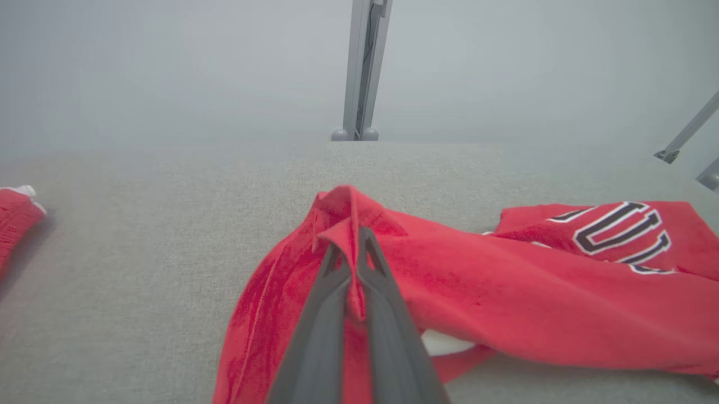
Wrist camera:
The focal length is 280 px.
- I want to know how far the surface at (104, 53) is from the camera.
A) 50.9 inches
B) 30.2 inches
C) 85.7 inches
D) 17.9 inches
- D
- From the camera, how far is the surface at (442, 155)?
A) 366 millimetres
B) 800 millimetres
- A
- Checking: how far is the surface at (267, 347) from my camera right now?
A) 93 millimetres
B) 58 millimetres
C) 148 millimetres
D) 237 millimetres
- C
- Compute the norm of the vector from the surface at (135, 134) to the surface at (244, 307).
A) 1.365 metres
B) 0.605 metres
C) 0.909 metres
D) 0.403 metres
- B
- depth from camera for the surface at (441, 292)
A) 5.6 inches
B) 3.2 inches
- A
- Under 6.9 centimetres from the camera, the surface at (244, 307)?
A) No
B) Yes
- A
